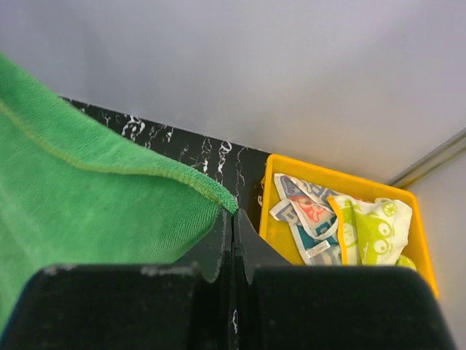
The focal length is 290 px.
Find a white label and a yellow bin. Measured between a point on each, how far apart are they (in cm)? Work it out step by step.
White label: at (322, 246), depth ≈ 58.8 cm
Yellow bin: at (274, 231), depth ≈ 59.4 cm
Offset across the image ≈ 10.5 cm
Depth offset = 59.4 - 58.8 = 0.6 cm
Total distance = √(offset across the image² + depth offset²) = √(10.5² + 0.6²) = 10.5 cm
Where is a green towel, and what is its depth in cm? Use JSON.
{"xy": [89, 197], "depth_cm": 18.1}
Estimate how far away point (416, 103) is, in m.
0.520
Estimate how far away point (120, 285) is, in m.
0.033
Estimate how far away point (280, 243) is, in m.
0.585
